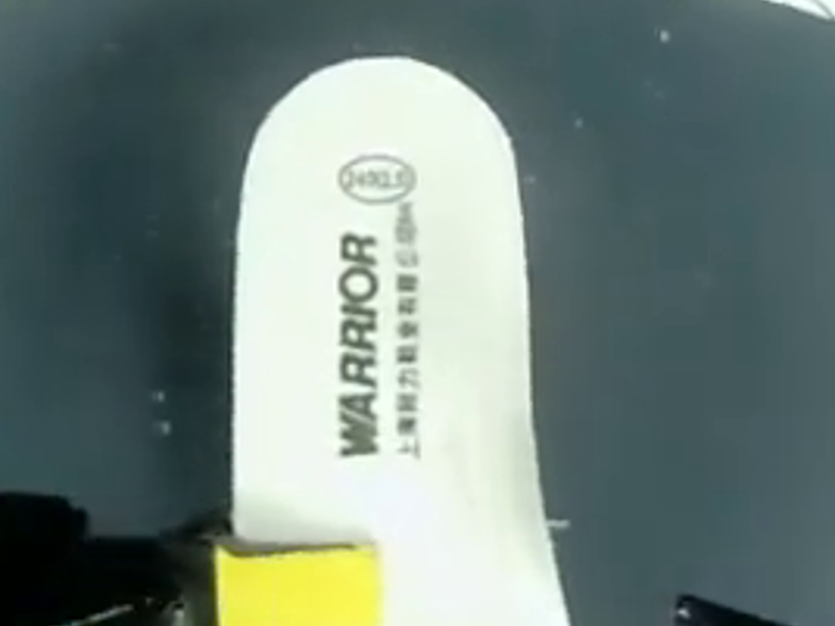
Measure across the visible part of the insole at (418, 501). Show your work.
True size ≈ 7.0 cm
Edges: (234, 523), (537, 487)
Size in the image = √((537 − 234)² + (523 − 487)²) = 305 px
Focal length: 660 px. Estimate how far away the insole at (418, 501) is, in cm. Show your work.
Depth = focal length × true size / size in the image = 660 × 7.0 / 305 = 15.1 cm
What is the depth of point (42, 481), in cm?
35.8
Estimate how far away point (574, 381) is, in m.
0.30
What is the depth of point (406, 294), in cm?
14.9
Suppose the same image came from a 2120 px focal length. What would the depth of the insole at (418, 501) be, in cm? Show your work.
Depth = focal length × true size / size in the image = 2120 × 7.0 / 305 = 48.7 cm
